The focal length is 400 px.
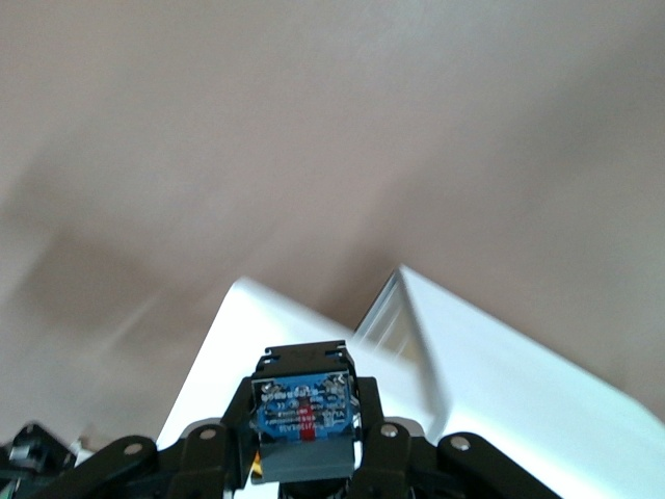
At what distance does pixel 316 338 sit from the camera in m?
0.259

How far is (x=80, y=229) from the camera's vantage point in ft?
1.603

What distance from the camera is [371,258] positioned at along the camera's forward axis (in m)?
0.481

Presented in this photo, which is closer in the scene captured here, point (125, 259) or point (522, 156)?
point (522, 156)

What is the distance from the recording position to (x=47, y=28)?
42.9 centimetres

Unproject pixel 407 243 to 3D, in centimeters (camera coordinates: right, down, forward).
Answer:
(8.6, -0.9, 47.3)

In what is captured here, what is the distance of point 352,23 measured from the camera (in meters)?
0.414

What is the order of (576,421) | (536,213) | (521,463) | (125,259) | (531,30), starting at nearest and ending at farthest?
(521,463), (576,421), (531,30), (536,213), (125,259)

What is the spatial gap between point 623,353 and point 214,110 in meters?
0.572

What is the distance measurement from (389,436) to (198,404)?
0.201m

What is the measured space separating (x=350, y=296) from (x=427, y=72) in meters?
0.267

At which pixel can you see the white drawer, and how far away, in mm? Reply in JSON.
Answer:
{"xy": [499, 386], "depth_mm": 292}

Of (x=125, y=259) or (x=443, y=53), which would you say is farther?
(x=125, y=259)

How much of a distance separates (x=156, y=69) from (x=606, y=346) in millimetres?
622

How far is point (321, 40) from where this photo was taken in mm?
420

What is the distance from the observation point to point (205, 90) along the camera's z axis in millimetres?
440

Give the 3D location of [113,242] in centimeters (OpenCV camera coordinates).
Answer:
(-27.2, -1.0, 49.2)

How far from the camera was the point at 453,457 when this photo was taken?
0.335 ft
